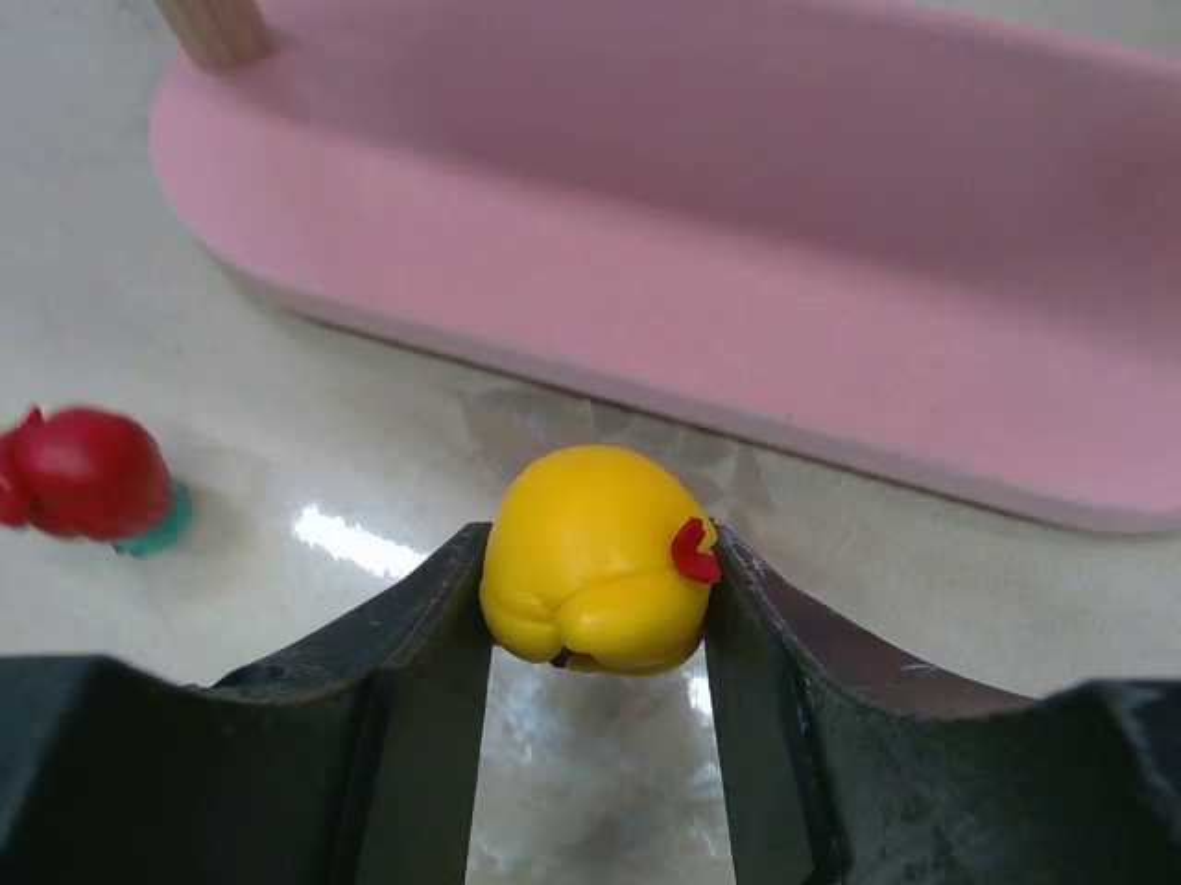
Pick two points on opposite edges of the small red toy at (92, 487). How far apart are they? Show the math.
Real span ≈ 3.1 cm
Opposite edges: (81, 537), (109, 413)
Span in the image = sqrt((109 - 81)^2 + (537 - 413)^2) = 127 px
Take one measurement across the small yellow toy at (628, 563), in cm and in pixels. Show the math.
Real span ≈ 3.5 cm
Opposite edges: (489, 538), (715, 580)
Span in the image = sqrt((715 - 489)^2 + (580 - 538)^2) = 230 px
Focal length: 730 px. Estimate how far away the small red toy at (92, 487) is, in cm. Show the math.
Depth = focal length * real span / span in the image = 730 * 3.1 / 127 = 17.8 cm
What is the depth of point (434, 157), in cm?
23.1
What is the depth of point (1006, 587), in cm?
20.1
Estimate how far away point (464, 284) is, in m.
0.211
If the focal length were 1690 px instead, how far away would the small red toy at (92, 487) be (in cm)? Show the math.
Depth = focal length * real span / span in the image = 1690 * 3.1 / 127 = 41.3 cm
